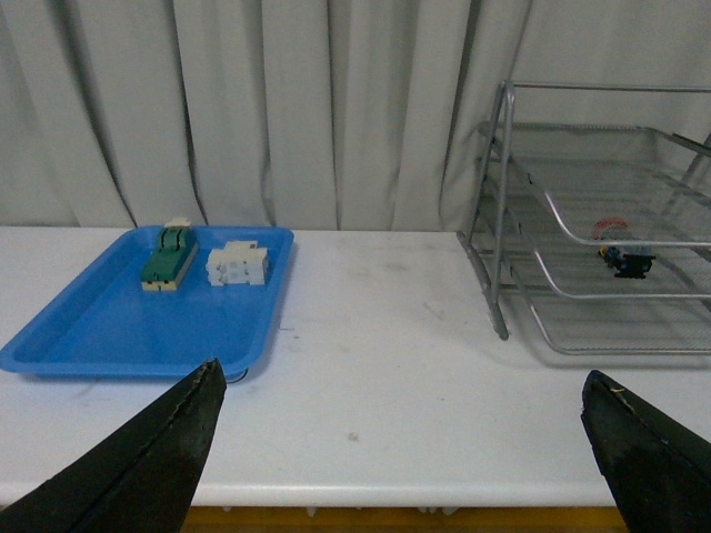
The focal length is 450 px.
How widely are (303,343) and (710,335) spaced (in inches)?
19.07

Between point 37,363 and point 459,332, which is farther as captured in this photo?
point 459,332

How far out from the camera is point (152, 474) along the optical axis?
7.3cm

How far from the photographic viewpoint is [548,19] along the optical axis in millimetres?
578

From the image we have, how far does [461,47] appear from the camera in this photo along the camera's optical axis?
1.940ft

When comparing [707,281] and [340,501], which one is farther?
[707,281]

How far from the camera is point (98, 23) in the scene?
578 millimetres

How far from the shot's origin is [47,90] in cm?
61.9

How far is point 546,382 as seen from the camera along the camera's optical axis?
47.1 centimetres

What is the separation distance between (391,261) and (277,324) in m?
0.224

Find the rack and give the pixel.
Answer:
(522, 238)

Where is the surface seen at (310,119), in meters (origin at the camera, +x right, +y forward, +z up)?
(-0.065, 0.645, 0.224)

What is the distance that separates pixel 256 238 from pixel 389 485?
449mm

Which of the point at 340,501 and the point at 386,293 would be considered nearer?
the point at 340,501

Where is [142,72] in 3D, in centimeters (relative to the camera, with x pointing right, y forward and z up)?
(-29.6, 61.4, 28.0)

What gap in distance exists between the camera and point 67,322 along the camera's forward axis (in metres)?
0.527

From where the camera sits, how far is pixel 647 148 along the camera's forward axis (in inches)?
26.66

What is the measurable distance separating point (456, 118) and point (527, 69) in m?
0.113
